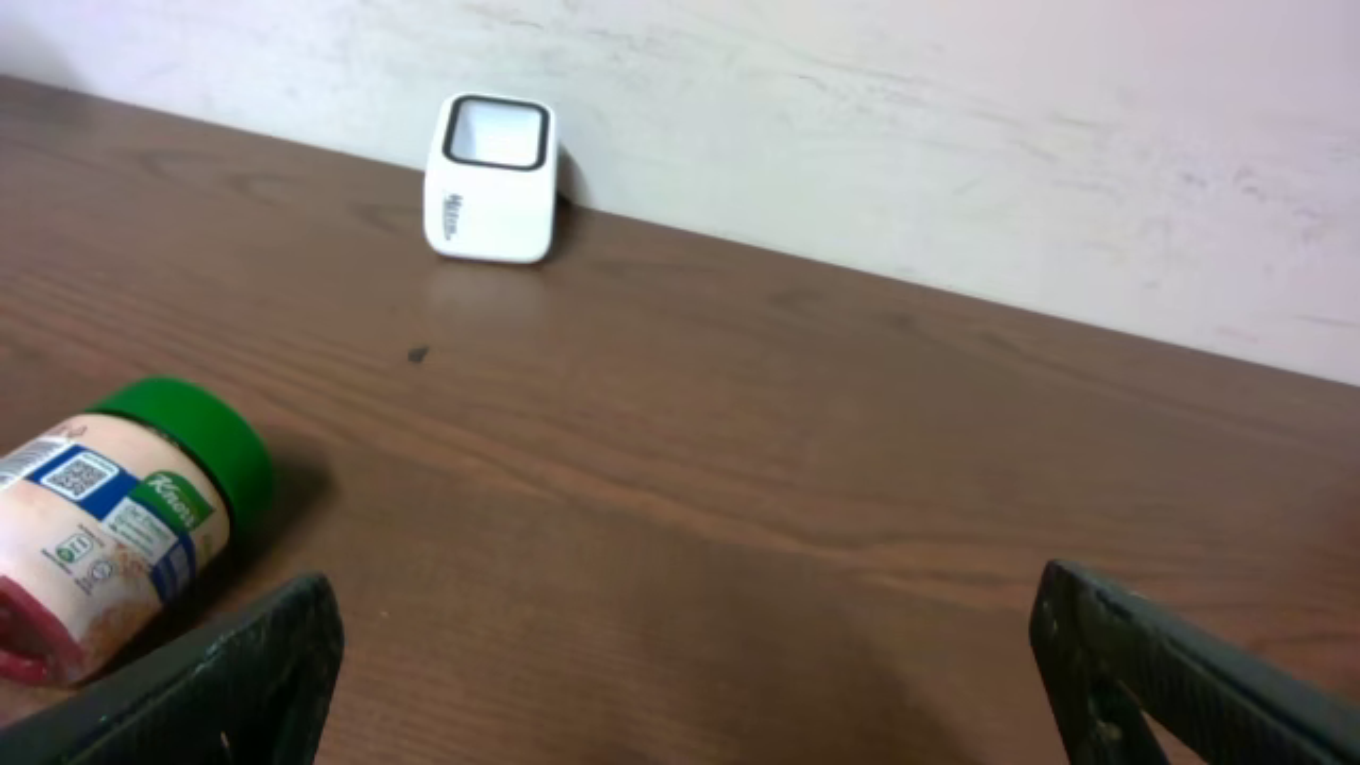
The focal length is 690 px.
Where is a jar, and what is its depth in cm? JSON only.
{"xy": [115, 542], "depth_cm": 20.1}
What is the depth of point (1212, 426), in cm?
46.5
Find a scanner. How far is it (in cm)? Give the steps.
Pixel: (491, 177)
Endpoints: (423, 178), (557, 178)
Apparent span = 557 - 423 = 134 px
True span ≈ 8.9 cm
Depth = focal length × true span / apparent span = 690 × 8.9 / 134 = 45.8 cm
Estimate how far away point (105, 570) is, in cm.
19.7
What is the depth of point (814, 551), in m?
0.314
